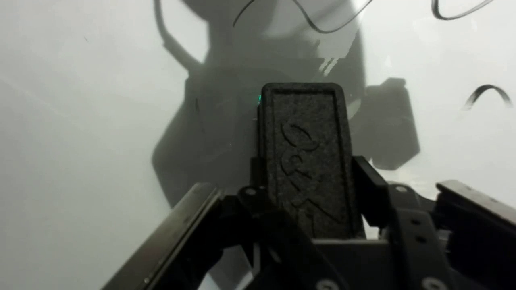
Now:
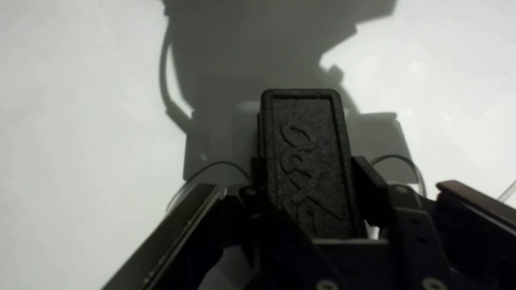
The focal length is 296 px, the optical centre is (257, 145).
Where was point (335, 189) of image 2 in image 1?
moved
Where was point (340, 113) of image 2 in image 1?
moved
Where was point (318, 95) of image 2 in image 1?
moved
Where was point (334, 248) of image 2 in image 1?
on the gripper
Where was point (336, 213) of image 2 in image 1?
moved
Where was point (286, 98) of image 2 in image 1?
moved
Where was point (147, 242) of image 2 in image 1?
on the gripper
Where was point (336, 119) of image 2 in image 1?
moved
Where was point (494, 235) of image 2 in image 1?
on the gripper
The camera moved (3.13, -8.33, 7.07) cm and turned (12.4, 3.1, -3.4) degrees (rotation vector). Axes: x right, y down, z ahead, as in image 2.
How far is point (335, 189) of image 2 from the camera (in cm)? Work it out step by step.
In image 1: it moved, so can't triangulate
Estimated depth ≈ 15.1 cm
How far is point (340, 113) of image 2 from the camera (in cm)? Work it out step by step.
In image 1: it moved, so can't triangulate
Estimated depth ≈ 17.4 cm
